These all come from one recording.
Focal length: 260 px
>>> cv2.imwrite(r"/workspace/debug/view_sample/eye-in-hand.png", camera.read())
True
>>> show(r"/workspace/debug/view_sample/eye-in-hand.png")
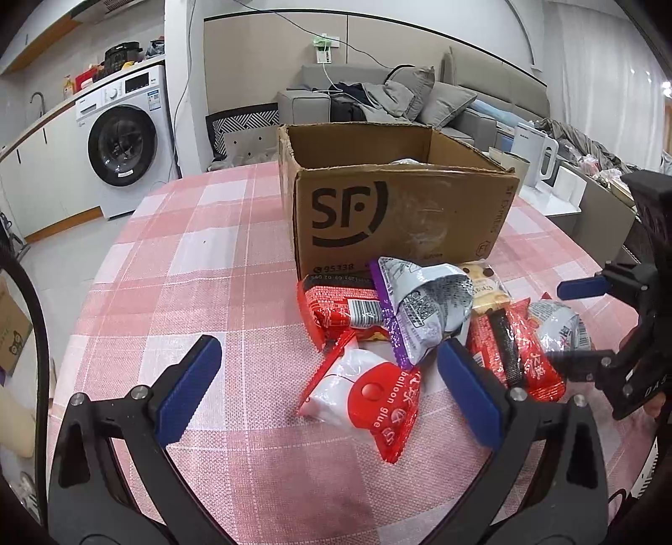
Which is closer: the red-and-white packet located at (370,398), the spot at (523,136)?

The red-and-white packet located at (370,398).

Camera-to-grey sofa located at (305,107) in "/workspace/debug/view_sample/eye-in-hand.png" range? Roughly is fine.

About 51 inches.

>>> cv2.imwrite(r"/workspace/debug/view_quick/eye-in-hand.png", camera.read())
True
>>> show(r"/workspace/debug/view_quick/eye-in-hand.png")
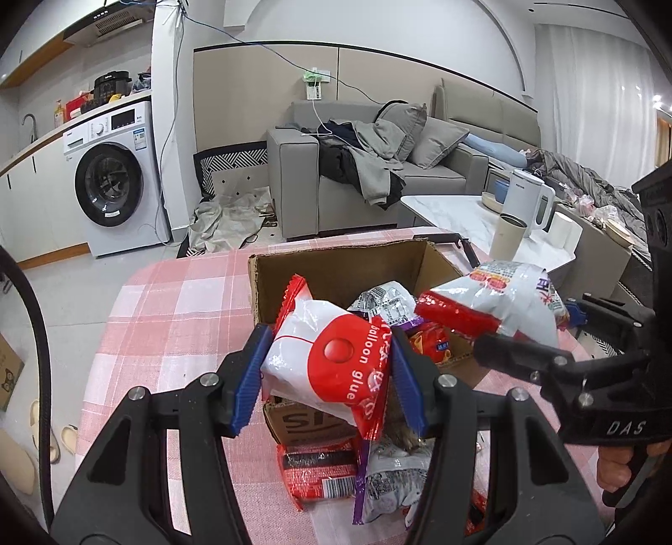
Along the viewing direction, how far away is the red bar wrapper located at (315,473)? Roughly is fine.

About 7 inches.

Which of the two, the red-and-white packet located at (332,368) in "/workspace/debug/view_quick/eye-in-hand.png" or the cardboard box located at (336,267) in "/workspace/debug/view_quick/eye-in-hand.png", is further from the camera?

The cardboard box.

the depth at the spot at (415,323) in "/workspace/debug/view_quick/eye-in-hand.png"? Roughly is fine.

About 12 inches.

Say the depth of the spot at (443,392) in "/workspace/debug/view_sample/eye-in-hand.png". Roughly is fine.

About 7 inches.

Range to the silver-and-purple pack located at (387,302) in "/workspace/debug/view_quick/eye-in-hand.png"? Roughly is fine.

About 13 inches.

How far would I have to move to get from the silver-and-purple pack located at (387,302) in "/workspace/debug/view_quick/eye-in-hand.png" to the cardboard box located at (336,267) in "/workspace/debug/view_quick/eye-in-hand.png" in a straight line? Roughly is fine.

About 3 inches.

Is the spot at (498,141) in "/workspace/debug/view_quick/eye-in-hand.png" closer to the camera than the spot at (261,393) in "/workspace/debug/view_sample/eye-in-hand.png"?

Nope.

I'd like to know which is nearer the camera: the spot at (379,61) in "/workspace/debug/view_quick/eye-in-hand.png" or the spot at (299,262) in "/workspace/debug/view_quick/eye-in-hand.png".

The spot at (299,262) in "/workspace/debug/view_quick/eye-in-hand.png".

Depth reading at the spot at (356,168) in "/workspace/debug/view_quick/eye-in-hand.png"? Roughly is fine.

About 54 inches.

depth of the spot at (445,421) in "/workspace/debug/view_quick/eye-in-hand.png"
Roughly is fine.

About 2 inches.

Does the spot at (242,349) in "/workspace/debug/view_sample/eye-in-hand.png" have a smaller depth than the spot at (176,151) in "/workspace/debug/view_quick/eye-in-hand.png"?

Yep.

